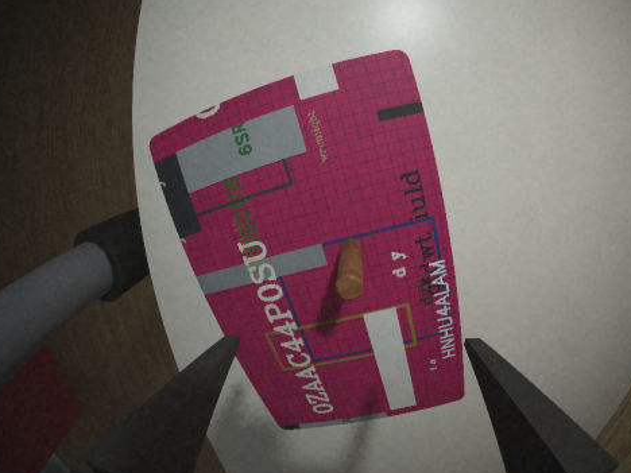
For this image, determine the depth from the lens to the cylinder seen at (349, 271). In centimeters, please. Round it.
Depth: 19 cm.
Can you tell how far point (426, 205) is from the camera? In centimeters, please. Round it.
I'd estimate 24 cm.
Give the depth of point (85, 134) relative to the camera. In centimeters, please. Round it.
101 cm.
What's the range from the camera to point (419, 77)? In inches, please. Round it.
8 in.
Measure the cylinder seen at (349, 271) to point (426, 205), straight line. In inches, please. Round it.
roughly 4 in
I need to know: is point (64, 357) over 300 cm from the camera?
No
